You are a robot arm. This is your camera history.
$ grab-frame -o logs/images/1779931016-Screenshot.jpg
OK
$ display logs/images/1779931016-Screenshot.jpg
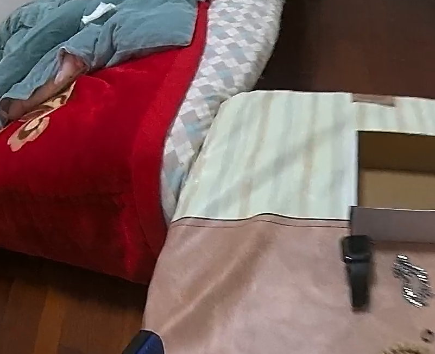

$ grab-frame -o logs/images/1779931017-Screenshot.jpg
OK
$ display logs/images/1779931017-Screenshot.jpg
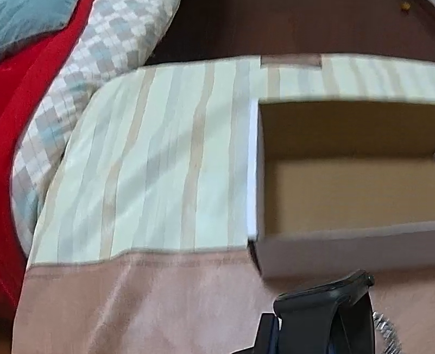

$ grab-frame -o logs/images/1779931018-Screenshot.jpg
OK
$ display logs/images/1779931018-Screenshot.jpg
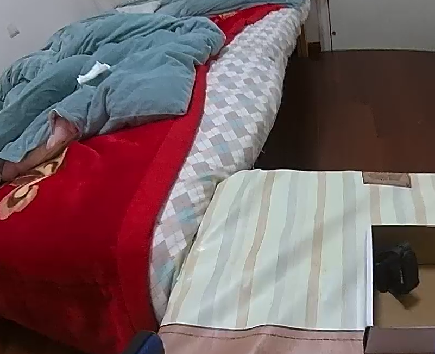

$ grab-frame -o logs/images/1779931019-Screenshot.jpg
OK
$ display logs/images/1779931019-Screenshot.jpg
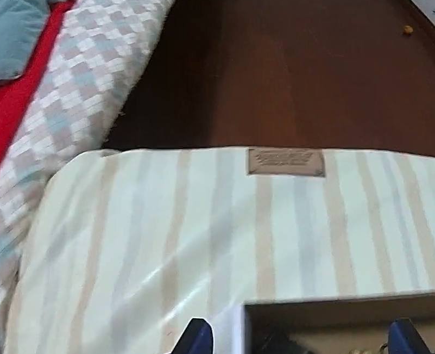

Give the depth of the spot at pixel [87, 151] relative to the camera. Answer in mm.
approx. 419 millimeters
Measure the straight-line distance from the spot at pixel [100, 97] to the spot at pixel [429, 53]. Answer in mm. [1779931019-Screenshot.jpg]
approx. 1425 millimeters
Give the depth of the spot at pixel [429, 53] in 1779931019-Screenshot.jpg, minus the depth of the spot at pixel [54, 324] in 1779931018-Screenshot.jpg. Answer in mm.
630 millimeters
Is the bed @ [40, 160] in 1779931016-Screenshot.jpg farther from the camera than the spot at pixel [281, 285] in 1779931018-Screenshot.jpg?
yes
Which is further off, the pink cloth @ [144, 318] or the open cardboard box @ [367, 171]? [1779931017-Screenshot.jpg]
the open cardboard box
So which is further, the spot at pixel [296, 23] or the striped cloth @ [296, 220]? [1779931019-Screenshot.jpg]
the spot at pixel [296, 23]
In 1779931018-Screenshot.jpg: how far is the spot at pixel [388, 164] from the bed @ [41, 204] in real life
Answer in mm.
approx. 1138 millimeters
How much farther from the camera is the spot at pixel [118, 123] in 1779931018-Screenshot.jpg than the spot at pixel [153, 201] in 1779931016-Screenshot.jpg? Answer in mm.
215 millimeters
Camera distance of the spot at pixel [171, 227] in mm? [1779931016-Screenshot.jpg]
approx. 457 millimeters
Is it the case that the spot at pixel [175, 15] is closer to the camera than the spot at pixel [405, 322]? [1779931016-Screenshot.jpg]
no
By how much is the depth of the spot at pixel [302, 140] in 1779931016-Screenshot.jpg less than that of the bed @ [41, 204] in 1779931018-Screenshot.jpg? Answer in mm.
91 millimeters
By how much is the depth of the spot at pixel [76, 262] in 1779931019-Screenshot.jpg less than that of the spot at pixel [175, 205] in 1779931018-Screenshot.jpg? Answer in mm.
207 millimeters
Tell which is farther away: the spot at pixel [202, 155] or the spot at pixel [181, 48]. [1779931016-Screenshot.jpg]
the spot at pixel [181, 48]
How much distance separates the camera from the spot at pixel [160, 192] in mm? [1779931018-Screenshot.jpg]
approx. 502 millimeters
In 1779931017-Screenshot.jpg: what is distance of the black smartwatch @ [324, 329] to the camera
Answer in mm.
approx. 81 millimeters
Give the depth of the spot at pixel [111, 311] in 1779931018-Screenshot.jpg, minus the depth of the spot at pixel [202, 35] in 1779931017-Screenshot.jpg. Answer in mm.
-915 millimeters
